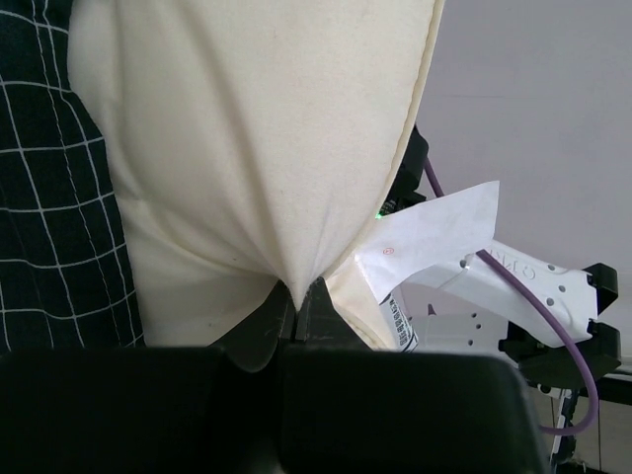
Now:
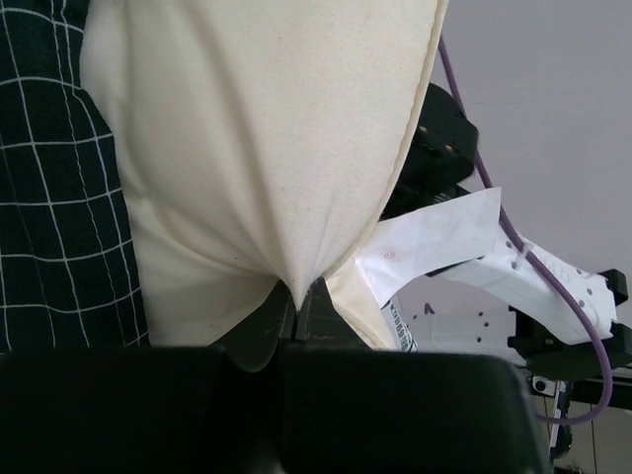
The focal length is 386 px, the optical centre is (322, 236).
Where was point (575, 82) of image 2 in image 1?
[602, 68]
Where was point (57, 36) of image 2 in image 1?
[41, 38]
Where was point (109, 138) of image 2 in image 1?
[99, 142]
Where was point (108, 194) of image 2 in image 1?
[100, 198]
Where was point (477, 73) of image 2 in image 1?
[497, 59]
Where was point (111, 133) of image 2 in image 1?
[101, 137]
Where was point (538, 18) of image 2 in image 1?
out of view
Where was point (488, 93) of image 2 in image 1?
[508, 80]
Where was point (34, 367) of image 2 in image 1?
on the gripper
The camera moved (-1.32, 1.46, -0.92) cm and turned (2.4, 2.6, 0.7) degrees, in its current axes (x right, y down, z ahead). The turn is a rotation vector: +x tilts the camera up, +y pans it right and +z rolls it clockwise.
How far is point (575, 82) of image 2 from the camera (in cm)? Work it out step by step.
Same point in image 1: (602, 68)
Lens distortion: small
Without the rotation = (602, 68) rotated by (-2.4, -2.6, -0.7) degrees = (570, 89)
Parallax in y = 89 − 82 = 7 px, too small to triangulate
Estimated depth ≈ 59.2 cm
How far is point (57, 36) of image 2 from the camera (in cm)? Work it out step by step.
Same point in image 1: (41, 38)
Lens distortion: too large to triangulate
Estimated depth ≈ 19.3 cm
